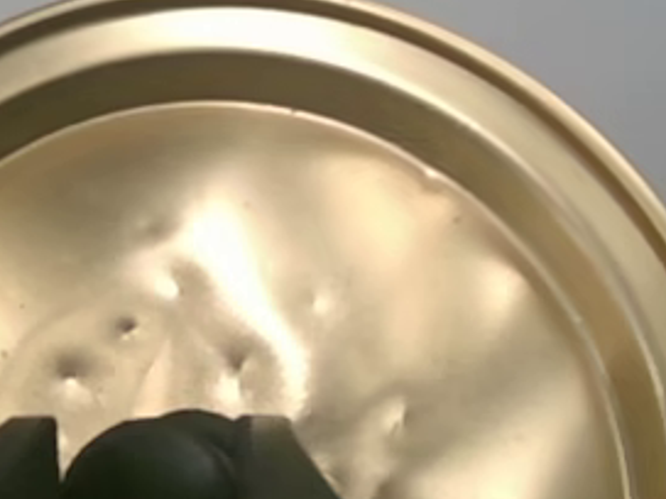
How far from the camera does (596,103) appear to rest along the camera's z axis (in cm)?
36.1

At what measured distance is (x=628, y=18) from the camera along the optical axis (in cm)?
35.6

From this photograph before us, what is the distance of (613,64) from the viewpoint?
0.359 meters

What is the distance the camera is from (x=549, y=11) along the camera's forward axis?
34.6cm
